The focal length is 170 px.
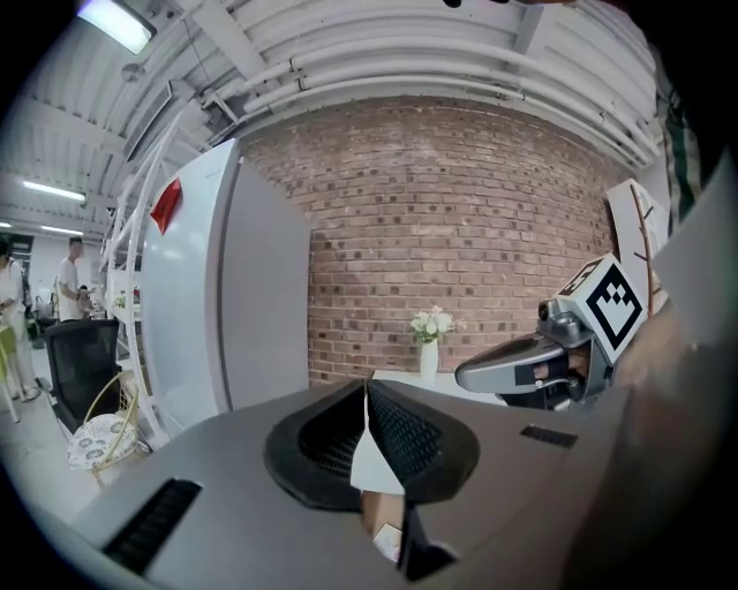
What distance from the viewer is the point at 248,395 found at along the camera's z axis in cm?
42.8

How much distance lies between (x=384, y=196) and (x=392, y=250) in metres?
0.308

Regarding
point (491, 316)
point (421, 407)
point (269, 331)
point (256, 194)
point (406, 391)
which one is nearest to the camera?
point (421, 407)

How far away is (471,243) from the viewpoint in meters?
0.780

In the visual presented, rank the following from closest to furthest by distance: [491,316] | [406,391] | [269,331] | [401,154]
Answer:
[406,391], [269,331], [491,316], [401,154]

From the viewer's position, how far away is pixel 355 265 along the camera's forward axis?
34.45 inches

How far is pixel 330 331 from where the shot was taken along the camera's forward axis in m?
0.898

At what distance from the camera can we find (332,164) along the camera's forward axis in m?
0.905

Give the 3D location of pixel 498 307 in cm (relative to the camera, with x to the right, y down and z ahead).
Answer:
(66.7, 5.7, 75.5)

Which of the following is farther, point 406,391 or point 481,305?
point 481,305

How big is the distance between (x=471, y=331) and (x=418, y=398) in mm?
864

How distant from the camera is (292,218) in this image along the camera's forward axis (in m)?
0.665

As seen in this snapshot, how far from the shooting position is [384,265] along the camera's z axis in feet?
2.792

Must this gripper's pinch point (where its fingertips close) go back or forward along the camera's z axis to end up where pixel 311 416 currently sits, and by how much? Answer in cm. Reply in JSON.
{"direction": "back", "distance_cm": 4.5}

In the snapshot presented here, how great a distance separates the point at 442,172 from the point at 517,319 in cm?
88.9

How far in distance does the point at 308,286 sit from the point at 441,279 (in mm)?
688

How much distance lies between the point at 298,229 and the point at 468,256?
2.688 feet

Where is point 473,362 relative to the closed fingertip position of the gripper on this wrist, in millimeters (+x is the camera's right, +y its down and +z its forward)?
(97, 12, 40)

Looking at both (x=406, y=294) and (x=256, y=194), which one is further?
(x=406, y=294)

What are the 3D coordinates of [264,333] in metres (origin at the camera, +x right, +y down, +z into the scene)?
(-0.339, 0.126, 0.528)

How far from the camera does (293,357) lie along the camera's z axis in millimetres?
711

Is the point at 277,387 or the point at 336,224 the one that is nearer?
the point at 277,387

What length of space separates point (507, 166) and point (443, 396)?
1.334 meters

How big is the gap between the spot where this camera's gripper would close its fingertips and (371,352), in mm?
787

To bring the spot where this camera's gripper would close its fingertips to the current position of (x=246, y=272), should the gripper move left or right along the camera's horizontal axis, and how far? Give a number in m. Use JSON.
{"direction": "left", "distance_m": 0.355}

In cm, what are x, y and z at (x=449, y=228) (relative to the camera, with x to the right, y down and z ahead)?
(41.7, -34.0, 79.8)

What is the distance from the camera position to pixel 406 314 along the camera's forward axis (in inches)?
32.78
